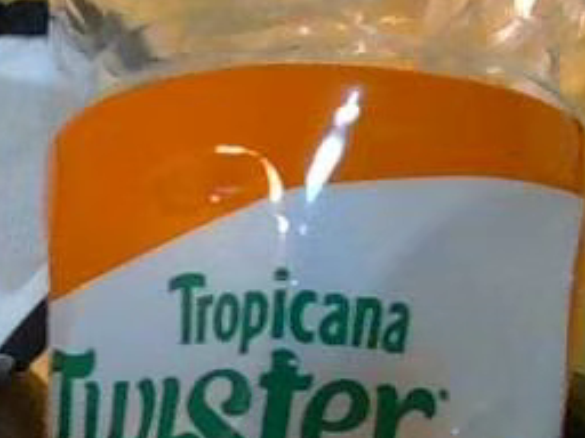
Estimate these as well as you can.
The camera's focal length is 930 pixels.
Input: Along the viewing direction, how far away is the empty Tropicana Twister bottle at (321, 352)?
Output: approx. 0.072 m
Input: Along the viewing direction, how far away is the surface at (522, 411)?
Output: approx. 0.075 m
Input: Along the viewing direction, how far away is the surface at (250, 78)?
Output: approx. 0.078 m
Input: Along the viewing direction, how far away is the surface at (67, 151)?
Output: approx. 0.088 m
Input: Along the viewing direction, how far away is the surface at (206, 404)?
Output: approx. 0.073 m
